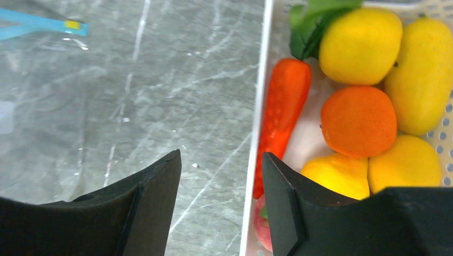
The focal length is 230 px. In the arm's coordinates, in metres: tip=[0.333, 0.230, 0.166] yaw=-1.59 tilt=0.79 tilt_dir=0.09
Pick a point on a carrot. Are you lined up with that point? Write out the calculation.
Carrot: pixel (283, 107)
Going straight down, the gripper lands at: (240, 131)
Error right in the picture ≈ 0.049 m
Error up in the picture ≈ 0.031 m
Picture right, in the arm's axes = (cos(yaw), sin(yaw)) = (cos(-1.59), sin(-1.59)) = (-0.019, -1.000)
Picture up, in the arm's axes = (-sin(yaw), cos(yaw)) = (1.000, -0.019)
Move = error right × picture right + error up × picture up = 0.049 × (-0.019, -1.000) + 0.031 × (1.000, -0.019) = (0.030, -0.050) m
Target = tip + move = (0.333, 0.230) + (0.030, -0.050) = (0.363, 0.180) m
Distance to move = √(0.030² + (-0.050)²) = 0.058 m
Lined up (within 0.02 m)? 0.058 ≥ 0.02, so no
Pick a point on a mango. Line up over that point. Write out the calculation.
Mango: pixel (422, 74)
Going straight down, the gripper lands at: (240, 131)
Error right in the picture ≈ 0.179 m
Error up in the picture ≈ 0.062 m
Picture right, in the arm's axes = (cos(yaw), sin(yaw)) = (cos(-1.59), sin(-1.59)) = (-0.019, -1.000)
Picture up, in the arm's axes = (-sin(yaw), cos(yaw)) = (1.000, -0.019)
Move = error right × picture right + error up × picture up = 0.179 × (-0.019, -1.000) + 0.062 × (1.000, -0.019) = (0.059, -0.180) m
Target = tip + move = (0.333, 0.230) + (0.059, -0.180) = (0.392, 0.050) m
Distance to move = √(0.059² + (-0.180)²) = 0.189 m
Lined up before the move (within 0.02 m)? 0.189 ≥ 0.02, so no
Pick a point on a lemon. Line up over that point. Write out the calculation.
Lemon: pixel (361, 45)
Going straight down, the gripper lands at: (240, 131)
Error right in the picture ≈ 0.116 m
Error up in the picture ≈ 0.088 m
Picture right, in the arm's axes = (cos(yaw), sin(yaw)) = (cos(-1.59), sin(-1.59)) = (-0.019, -1.000)
Picture up, in the arm's axes = (-sin(yaw), cos(yaw)) = (1.000, -0.019)
Move = error right × picture right + error up × picture up = 0.116 × (-0.019, -1.000) + 0.088 × (1.000, -0.019) = (0.086, -0.118) m
Target = tip + move = (0.333, 0.230) + (0.086, -0.118) = (0.419, 0.112) m
Distance to move = √(0.086² + (-0.118)²) = 0.146 m
Lined up before the move (within 0.02 m)? 0.146 ≥ 0.02, so no
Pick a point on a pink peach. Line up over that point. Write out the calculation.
Pink peach: pixel (262, 229)
Going straight down, the gripper lands at: (240, 131)
Error right in the picture ≈ 0.028 m
Error up in the picture ≈ -0.102 m
Picture right, in the arm's axes = (cos(yaw), sin(yaw)) = (cos(-1.59), sin(-1.59)) = (-0.019, -1.000)
Picture up, in the arm's axes = (-sin(yaw), cos(yaw)) = (1.000, -0.019)
Move = error right × picture right + error up × picture up = 0.028 × (-0.019, -1.000) + (-0.102) × (1.000, -0.019) = (-0.103, -0.026) m
Target = tip + move = (0.333, 0.230) + (-0.103, -0.026) = (0.230, 0.204) m
Distance to move = √((-0.103)² + (-0.026)²) = 0.106 m
Lined up before the move (within 0.02 m)? 0.106 ≥ 0.02, so no
